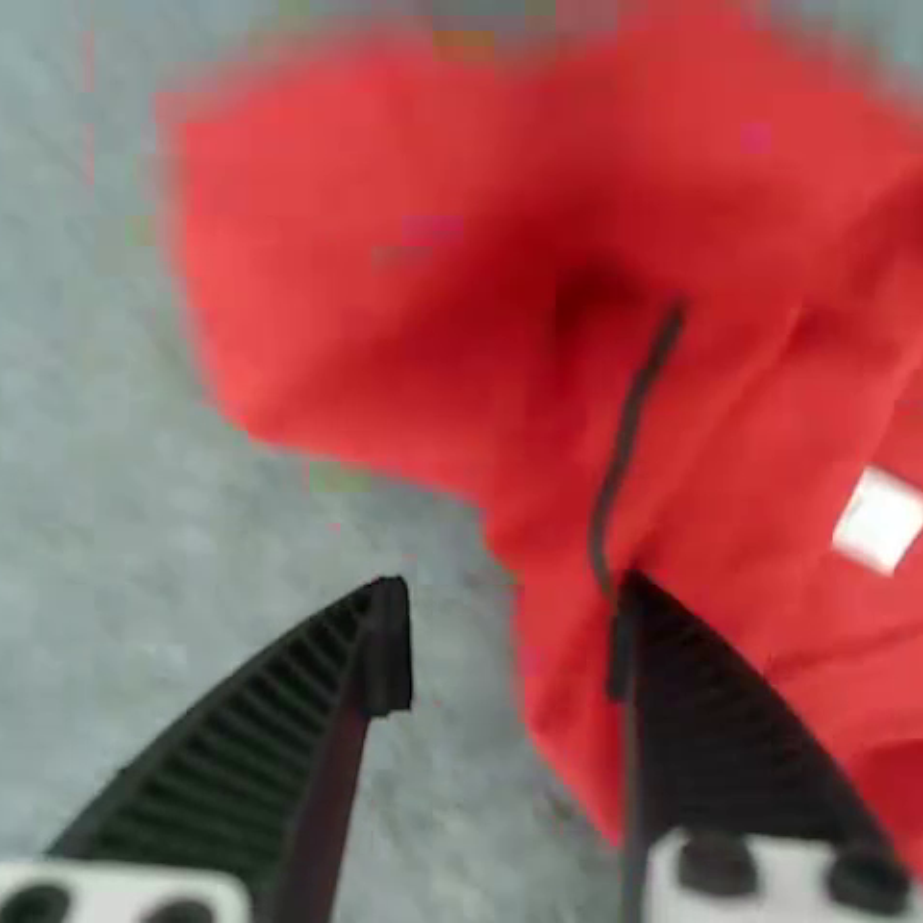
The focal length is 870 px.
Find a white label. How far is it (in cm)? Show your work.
Location: (883, 518)
Endpoints: (862, 563), (902, 482)
Size in the image = √((902 − 862)² + (563 − 482)²) = 90 px
Physical size ≈ 1.7 cm
Depth = focal length × physical size ÷ size in the image = 870 × 1.7 ÷ 90 = 16.4 cm
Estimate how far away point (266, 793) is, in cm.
8.9
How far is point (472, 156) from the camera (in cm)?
15.9
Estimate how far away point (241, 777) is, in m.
0.091
